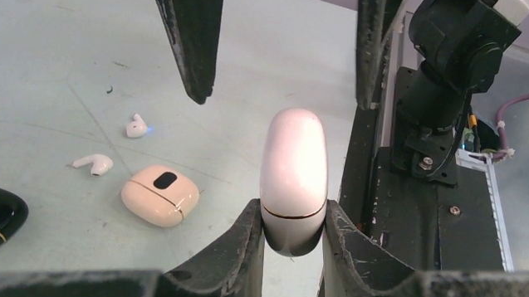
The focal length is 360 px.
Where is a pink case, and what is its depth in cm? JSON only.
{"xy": [159, 192], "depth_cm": 26.6}
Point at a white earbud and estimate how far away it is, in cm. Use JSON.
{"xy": [101, 161], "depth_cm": 28.9}
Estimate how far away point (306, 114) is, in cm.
12.9
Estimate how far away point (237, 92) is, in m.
0.401
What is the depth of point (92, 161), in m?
0.290
